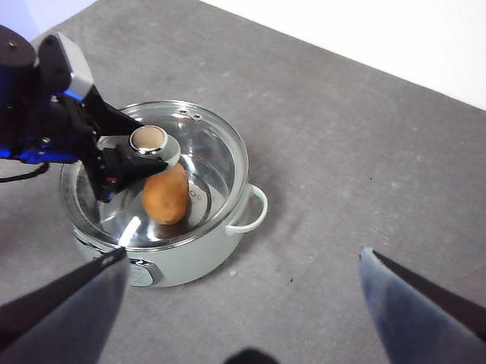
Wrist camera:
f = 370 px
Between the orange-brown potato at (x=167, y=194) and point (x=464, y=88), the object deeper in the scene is point (x=464, y=88).
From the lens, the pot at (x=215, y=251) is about 47.3 cm away.
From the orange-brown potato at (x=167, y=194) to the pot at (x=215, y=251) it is 9.9 cm.
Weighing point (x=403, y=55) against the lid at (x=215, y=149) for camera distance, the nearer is the lid at (x=215, y=149).
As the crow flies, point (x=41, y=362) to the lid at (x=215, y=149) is 45.3 cm.
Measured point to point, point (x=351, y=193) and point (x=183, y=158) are 28.8 cm apart.
